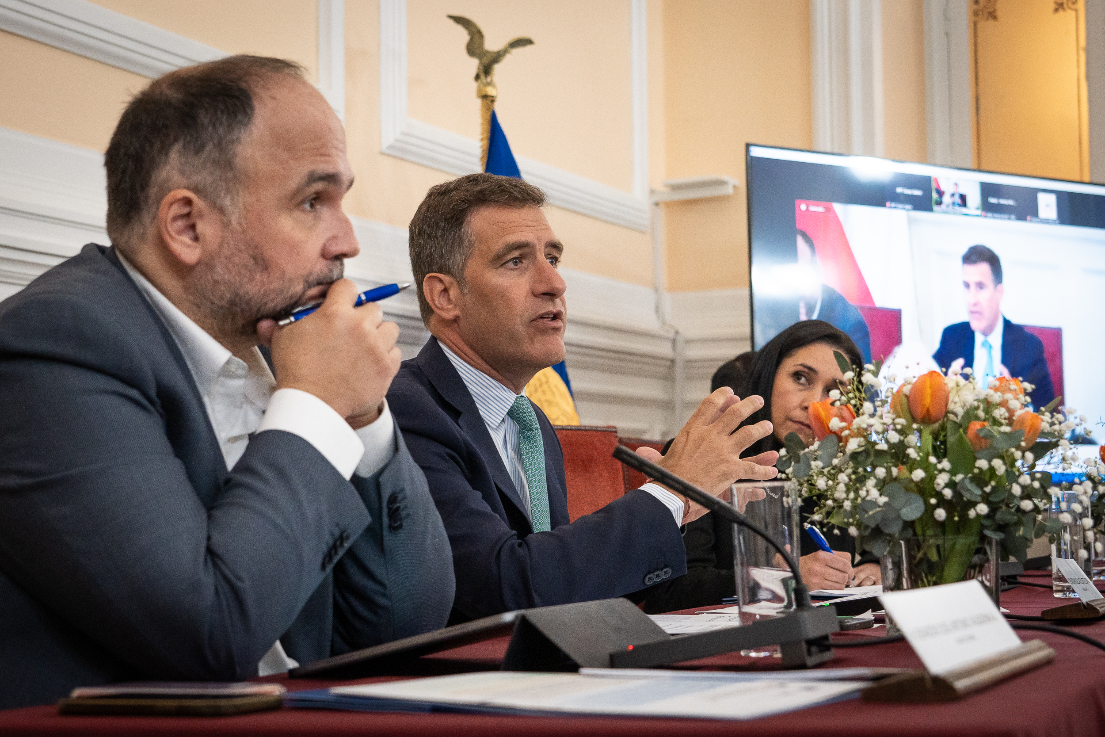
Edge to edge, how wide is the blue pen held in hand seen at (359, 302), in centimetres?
About 1.0 centimetres
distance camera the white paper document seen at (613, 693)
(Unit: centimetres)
About 98.6 centimetres
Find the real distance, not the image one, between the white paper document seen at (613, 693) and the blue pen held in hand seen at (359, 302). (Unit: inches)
About 19.9 inches
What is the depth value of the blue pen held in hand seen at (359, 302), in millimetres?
About 1382 millimetres
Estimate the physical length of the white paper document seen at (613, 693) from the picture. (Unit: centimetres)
About 30.5 centimetres
